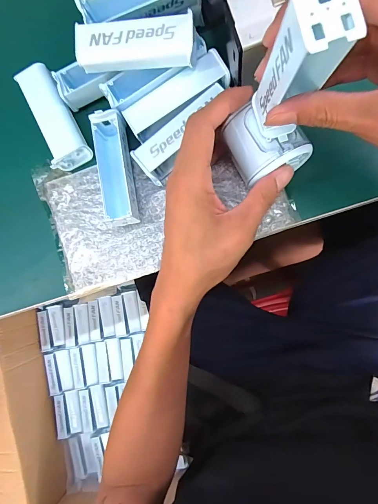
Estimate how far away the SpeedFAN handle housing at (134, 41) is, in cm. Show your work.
Opposite edges: (75, 46), (193, 38)
Physical size ≈ 10.2 cm
Size in pixels = sqrt((193 - 75)^2 + (46 - 38)^2) = 118 px
Focal length ≈ 300 px
Depth = focal length * physical size / size in pixels = 300 * 10.2 / 118 = 25.9 cm
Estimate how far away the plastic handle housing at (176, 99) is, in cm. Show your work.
Opposite edges: (129, 127), (225, 64)
Physical size ≈ 10.6 cm
Size in pixels = sqrt((225 - 129)^2 + (127 - 64)^2) = 115 px
Depth = focal length * physical size / size in pixels = 300 * 10.6 / 115 = 27.7 cm
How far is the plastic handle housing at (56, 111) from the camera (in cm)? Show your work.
Opposite edges: (24, 70), (76, 168)
Physical size ≈ 11.1 cm
Size in pixels = sqrt((76 - 24)^2 + (168 - 70)^2) = 111 px
Depth = focal length * physical size / size in pixels = 300 * 11.1 / 111 = 30.0 cm
